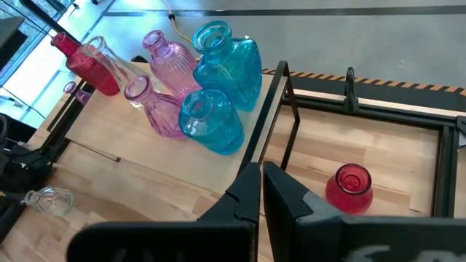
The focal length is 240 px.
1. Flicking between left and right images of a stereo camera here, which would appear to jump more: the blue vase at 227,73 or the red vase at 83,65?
the blue vase
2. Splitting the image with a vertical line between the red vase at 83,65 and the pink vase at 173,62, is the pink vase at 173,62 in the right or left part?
right
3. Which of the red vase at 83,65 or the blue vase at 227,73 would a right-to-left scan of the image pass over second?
the red vase
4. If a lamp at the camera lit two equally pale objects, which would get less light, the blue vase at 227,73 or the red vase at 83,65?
the red vase
